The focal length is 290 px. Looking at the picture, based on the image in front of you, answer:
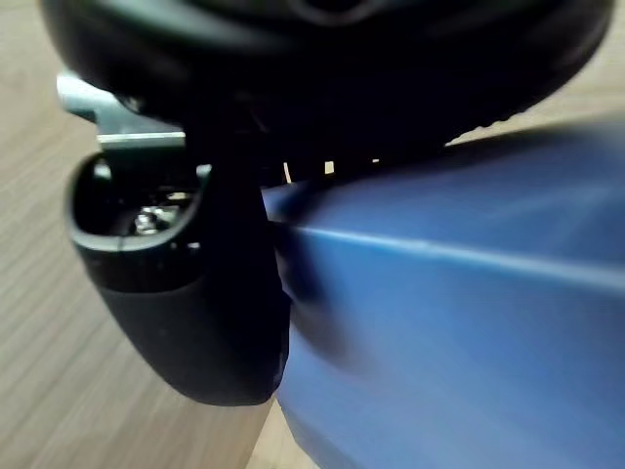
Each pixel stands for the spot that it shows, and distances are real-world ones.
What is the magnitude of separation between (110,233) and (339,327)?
56mm

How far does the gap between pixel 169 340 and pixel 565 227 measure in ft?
0.242

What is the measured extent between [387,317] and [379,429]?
0.061 m

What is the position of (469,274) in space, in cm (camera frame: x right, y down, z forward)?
(2.3, 0.6, 4.5)

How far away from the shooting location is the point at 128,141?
4.7cm

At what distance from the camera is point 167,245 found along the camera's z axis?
0.048m

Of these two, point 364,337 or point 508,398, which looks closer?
point 508,398

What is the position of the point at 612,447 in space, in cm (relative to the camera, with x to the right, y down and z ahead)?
(4.6, 3.3, 4.3)

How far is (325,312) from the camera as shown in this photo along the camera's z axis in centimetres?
7.9

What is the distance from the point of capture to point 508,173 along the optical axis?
56 mm

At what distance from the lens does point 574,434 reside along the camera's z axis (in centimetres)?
4.7

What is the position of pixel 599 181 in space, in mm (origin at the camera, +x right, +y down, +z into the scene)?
(45, -9, 47)

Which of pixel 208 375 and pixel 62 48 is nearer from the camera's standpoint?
pixel 62 48

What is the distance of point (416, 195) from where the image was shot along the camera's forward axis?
61 mm

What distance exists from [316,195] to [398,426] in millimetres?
74

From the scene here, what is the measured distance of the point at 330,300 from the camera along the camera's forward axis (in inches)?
2.94

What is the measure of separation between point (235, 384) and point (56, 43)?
0.074 m

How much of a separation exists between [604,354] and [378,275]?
0.111 ft

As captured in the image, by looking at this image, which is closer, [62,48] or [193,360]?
[62,48]

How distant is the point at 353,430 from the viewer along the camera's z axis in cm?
11.7

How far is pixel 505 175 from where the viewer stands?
56 millimetres
